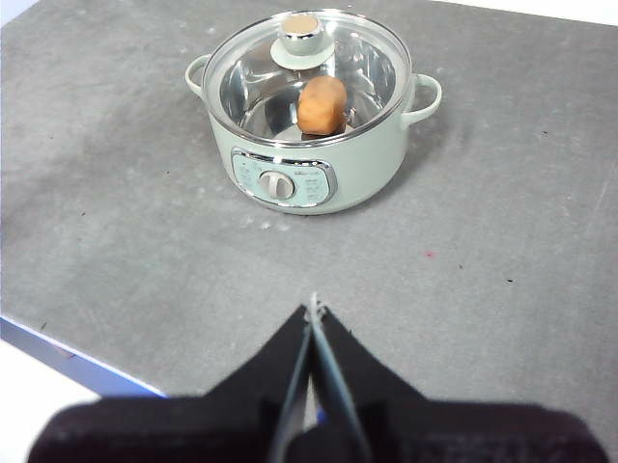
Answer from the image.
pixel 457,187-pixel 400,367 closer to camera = pixel 400,367
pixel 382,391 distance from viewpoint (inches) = 3.2
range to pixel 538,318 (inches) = 17.7
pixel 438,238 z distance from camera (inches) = 20.2
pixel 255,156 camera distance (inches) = 17.9
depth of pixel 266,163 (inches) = 17.9
